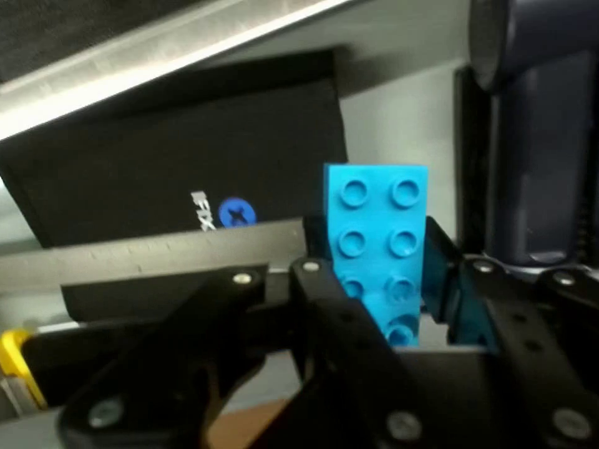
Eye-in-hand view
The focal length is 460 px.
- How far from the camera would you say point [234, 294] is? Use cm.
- 11.1 cm
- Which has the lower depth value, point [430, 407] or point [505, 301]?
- point [430, 407]
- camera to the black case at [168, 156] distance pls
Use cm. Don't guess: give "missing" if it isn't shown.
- 26.3 cm
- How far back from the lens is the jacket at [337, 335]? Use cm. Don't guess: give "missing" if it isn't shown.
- missing
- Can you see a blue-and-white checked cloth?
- no
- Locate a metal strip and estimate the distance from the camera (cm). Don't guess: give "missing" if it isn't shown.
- [138, 255], 27.2 cm
